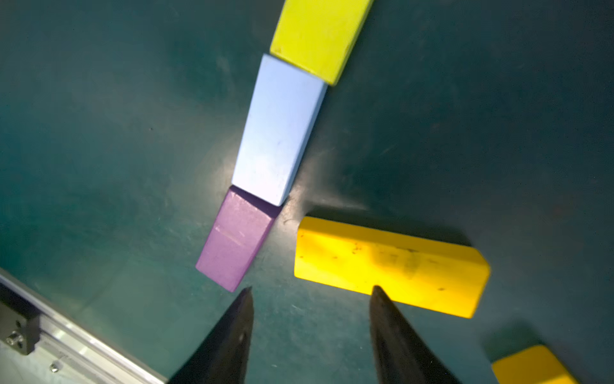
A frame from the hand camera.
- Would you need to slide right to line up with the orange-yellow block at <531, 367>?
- yes
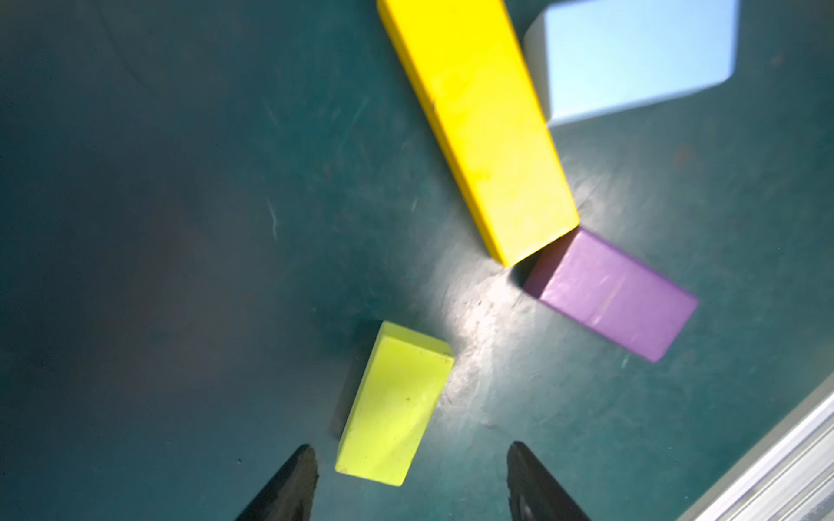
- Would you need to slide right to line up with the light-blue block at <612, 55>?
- yes
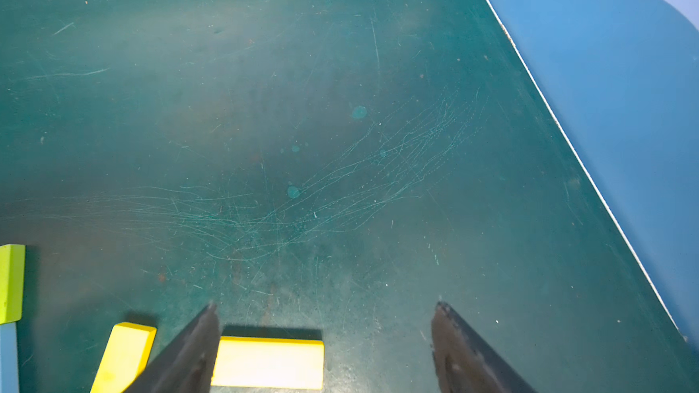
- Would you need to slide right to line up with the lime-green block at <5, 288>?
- no
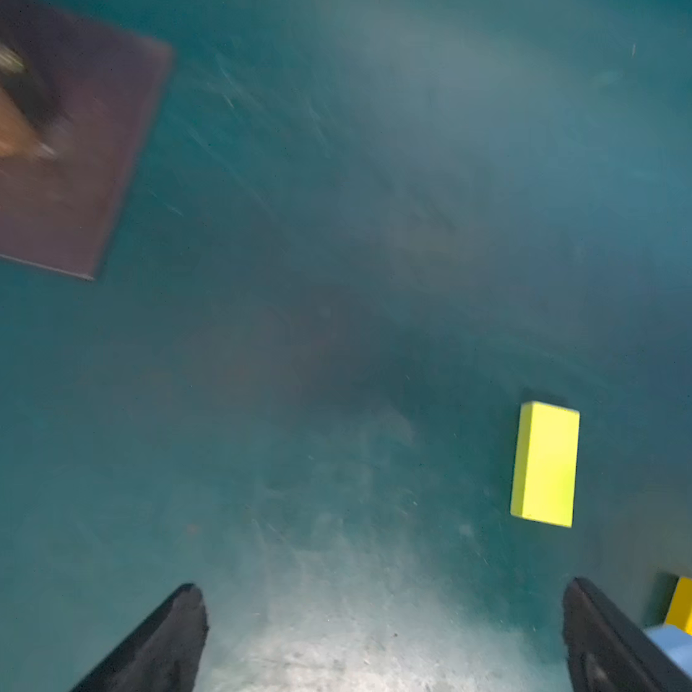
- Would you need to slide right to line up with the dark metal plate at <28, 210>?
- no
